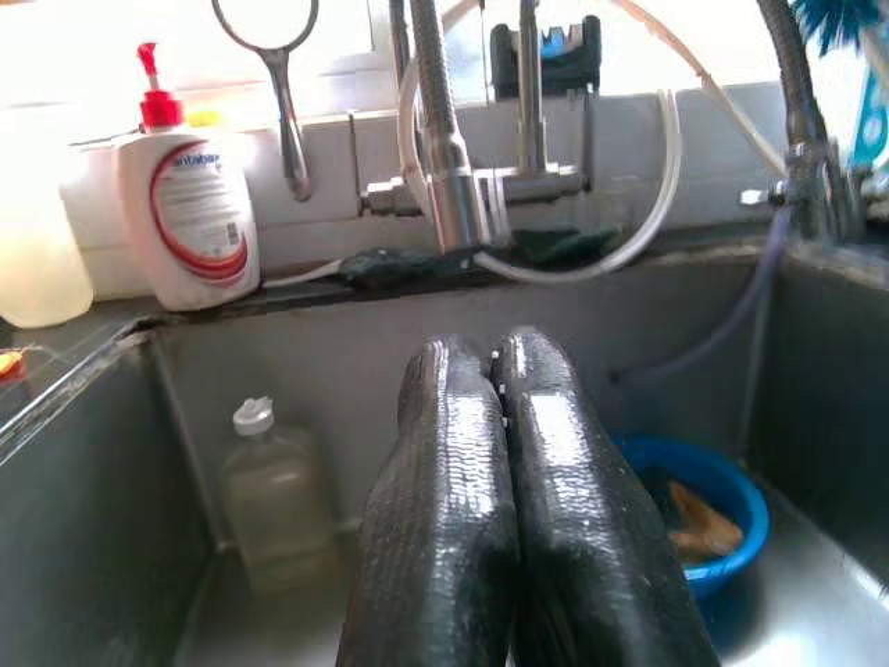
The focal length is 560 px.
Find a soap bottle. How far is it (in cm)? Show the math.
Position in the image: (272, 478)
Endpoints: (225, 505), (323, 479)
Span in the image = sqrt((323 - 225)**2 + (505 - 479)**2) = 101 px
Physical span ~ 7.7 cm
Distance = focal length * physical span / span in the image = 560 * 7.7 / 101 = 42.7 cm
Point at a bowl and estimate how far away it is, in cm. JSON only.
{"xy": [709, 473], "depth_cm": 46.8}
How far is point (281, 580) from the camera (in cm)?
45.3
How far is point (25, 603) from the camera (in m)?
0.271
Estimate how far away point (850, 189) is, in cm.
29.9
